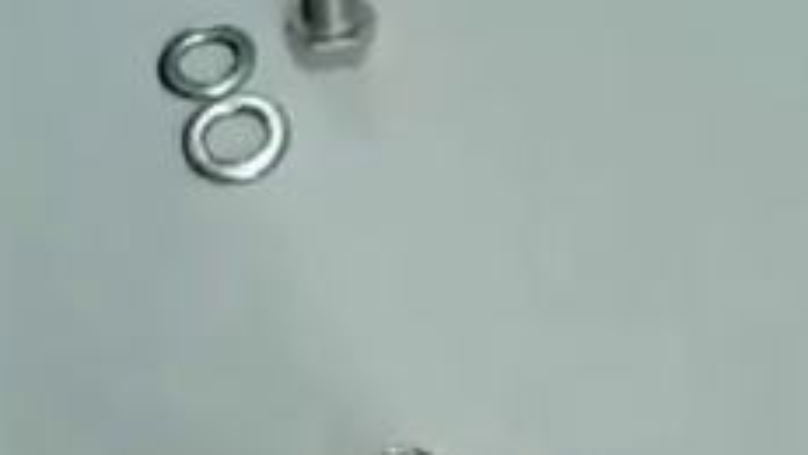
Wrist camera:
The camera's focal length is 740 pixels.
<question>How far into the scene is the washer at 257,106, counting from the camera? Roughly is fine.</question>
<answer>The camera is 250 mm from the washer at 257,106.</answer>
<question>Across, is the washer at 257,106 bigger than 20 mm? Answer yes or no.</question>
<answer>yes</answer>
